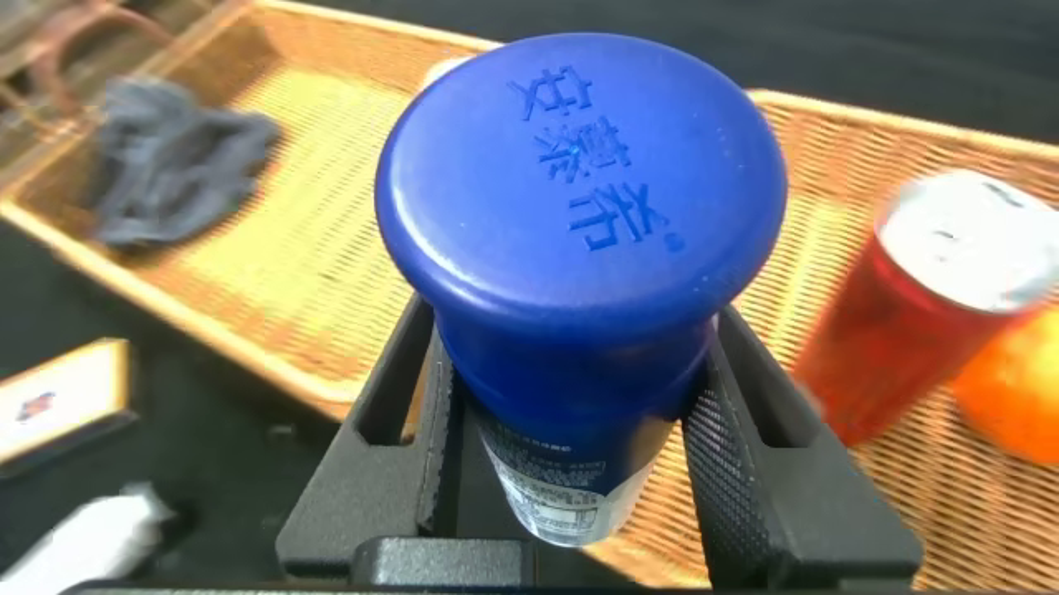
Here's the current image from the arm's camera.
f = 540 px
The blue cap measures 5.1cm across.
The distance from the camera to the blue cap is 6.6cm.
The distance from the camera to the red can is 17.2cm.
